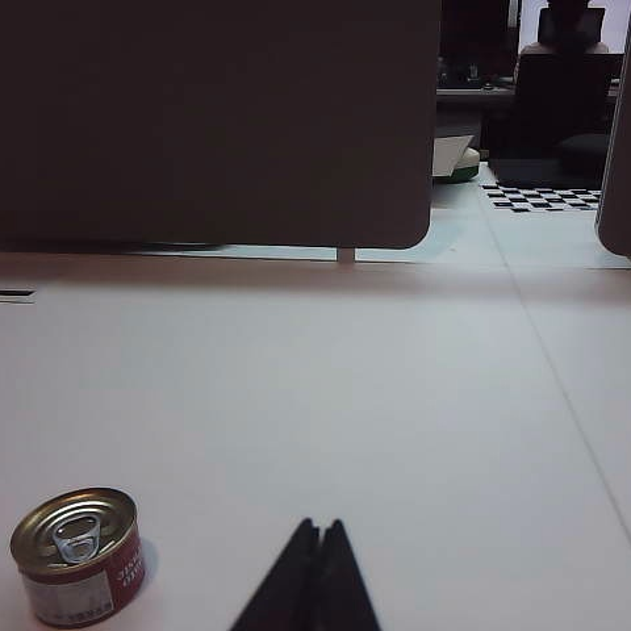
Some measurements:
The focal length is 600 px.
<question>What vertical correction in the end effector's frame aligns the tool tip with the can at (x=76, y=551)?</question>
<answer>Down 15.4 cm.</answer>
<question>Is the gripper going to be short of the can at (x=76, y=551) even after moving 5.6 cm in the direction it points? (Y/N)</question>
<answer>Y.</answer>
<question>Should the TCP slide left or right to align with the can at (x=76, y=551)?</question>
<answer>Left.</answer>
